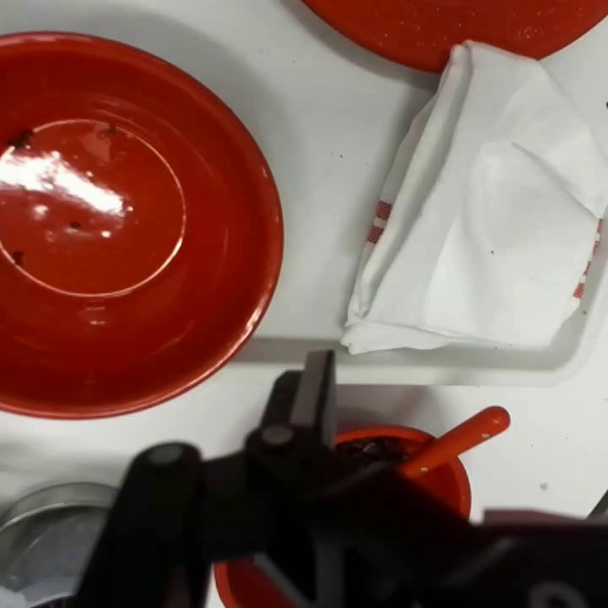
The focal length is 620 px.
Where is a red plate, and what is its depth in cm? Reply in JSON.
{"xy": [64, 226], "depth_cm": 29.9}
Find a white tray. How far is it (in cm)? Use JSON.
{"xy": [327, 102], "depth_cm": 32.2}
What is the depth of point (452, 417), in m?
0.438
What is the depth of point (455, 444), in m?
0.358
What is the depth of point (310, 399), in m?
0.130
